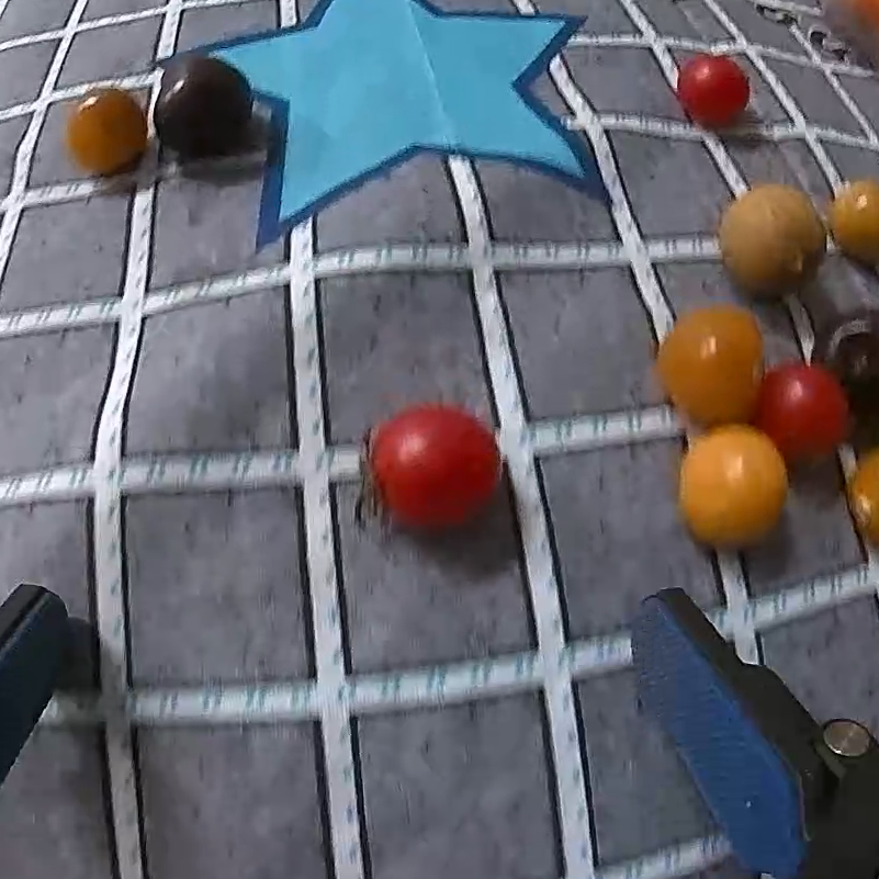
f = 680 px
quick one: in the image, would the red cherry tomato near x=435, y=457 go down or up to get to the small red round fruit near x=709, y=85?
Up
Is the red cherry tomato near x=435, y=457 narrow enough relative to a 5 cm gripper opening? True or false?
True
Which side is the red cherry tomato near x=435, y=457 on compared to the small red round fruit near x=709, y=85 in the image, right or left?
Left
